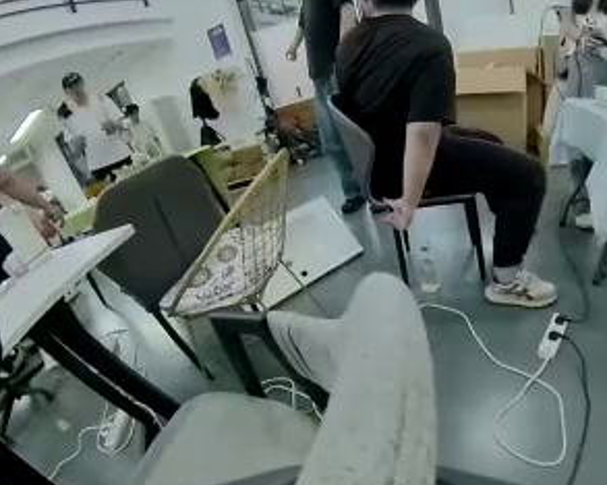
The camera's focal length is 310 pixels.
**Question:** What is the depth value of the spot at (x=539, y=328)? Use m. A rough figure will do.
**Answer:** 0.87 m or so.

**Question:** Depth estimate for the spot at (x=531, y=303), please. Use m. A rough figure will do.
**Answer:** That's 0.95 m.

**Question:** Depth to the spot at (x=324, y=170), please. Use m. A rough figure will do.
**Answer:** 3.57 m, roughly.

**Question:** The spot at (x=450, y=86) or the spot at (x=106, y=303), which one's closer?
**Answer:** the spot at (x=450, y=86)

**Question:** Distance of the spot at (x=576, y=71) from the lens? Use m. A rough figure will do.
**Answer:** 1.15 m or so.

